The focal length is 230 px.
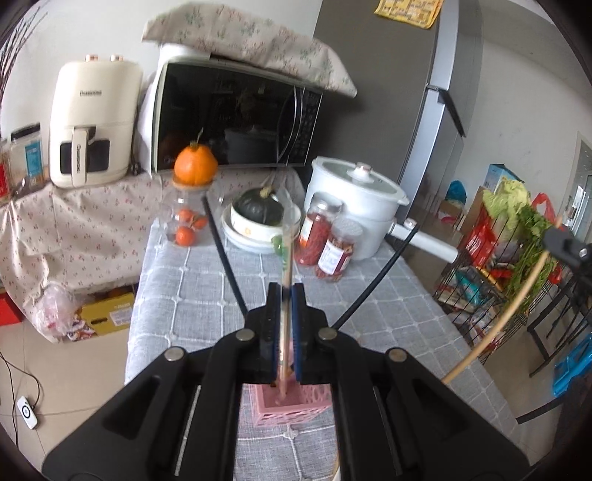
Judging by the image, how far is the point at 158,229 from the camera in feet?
1.472

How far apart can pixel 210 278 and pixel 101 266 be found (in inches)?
12.87

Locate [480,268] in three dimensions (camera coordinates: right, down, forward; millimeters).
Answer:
(499, 91, 420)

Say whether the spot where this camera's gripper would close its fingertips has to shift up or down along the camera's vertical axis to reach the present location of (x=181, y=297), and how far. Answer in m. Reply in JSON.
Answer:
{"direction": "down", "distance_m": 0.066}

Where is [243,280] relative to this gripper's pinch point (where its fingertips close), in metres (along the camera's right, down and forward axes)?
(-0.075, 0.049, 0.260)

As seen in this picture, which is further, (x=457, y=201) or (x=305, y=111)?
(x=457, y=201)

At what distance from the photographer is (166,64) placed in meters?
0.301

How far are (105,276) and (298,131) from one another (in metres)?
0.645

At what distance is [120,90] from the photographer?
0.314 meters

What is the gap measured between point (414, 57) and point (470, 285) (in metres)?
0.702

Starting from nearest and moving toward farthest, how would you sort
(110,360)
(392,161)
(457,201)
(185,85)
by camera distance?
(185,85), (110,360), (392,161), (457,201)

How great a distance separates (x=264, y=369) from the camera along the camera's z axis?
6.5 centimetres

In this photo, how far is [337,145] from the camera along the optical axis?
31.00 inches

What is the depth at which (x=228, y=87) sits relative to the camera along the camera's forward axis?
415 millimetres

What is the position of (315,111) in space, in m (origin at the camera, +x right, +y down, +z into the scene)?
(0.086, -0.356, 0.597)

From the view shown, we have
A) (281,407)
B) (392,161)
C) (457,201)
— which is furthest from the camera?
(457,201)

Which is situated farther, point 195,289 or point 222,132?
point 222,132

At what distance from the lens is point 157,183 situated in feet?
1.543

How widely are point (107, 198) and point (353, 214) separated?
0.546 meters

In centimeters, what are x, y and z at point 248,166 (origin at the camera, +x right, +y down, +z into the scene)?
(-9.9, -17.8, 58.4)

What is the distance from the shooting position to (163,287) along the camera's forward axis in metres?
0.327

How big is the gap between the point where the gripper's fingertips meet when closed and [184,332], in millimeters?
225

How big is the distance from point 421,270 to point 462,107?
90.6cm

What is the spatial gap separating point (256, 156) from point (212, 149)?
13.2 centimetres

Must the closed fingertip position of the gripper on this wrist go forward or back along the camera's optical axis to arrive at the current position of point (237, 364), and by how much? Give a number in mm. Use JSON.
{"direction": "back", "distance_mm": 69}

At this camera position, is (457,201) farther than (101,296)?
Yes

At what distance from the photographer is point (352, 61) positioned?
63.7 centimetres
